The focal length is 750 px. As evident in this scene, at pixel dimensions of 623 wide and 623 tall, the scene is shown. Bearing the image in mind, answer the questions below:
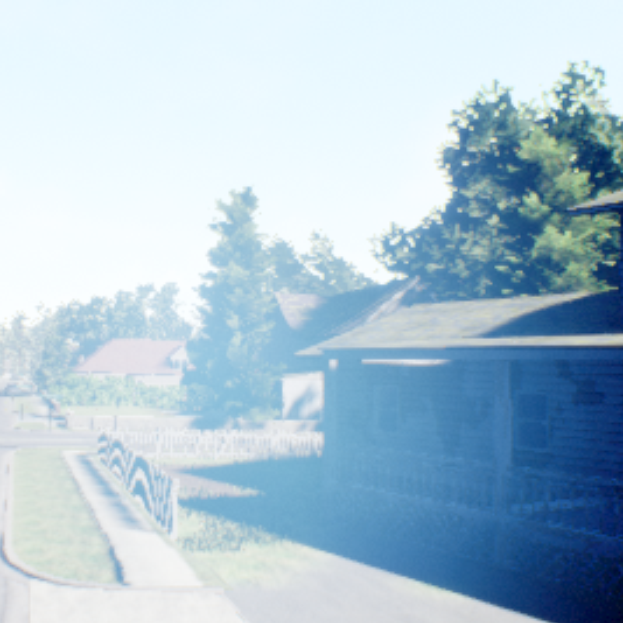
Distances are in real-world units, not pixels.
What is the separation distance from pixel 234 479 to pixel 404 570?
1202 cm

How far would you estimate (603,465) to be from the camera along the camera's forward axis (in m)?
20.0

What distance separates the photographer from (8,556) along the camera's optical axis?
521 inches

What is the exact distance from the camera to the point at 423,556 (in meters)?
16.4

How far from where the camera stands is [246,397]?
4817 centimetres

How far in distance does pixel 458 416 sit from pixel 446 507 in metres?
6.47

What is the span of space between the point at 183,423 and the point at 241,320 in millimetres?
7633

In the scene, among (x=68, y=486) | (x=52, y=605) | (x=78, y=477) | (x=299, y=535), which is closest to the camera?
(x=52, y=605)

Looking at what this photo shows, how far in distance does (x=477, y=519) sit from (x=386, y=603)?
433 cm

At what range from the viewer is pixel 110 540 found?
1521 centimetres

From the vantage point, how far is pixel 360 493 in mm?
18914

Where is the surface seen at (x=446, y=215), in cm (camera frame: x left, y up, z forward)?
(-1019, 767, 6278)

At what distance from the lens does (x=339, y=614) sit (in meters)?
11.9

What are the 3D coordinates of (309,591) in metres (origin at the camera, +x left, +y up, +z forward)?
(0.16, -4.78, 13.06)

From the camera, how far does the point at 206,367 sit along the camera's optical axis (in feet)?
157

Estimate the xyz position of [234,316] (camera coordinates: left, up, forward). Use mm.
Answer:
(5279, -347, 47912)

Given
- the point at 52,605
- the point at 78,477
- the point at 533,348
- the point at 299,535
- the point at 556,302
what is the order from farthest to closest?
the point at 556,302
the point at 78,477
the point at 299,535
the point at 533,348
the point at 52,605

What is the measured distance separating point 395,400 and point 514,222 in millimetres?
16606

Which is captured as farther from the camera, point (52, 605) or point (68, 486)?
point (68, 486)

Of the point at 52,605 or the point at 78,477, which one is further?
the point at 78,477

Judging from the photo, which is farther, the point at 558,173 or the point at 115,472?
the point at 558,173

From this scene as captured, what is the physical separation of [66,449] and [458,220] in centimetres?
3852

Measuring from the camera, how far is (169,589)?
12.1m
